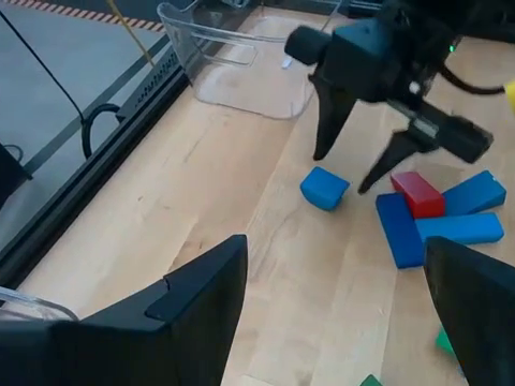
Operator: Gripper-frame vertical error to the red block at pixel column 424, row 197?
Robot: 5.4 centimeters down.
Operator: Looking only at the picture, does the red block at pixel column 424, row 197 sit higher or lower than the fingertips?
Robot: Higher.
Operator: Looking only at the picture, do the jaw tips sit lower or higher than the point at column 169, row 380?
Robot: Higher.
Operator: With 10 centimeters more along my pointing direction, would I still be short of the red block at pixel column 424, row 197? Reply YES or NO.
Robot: YES.
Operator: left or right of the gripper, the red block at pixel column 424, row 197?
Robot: Right.
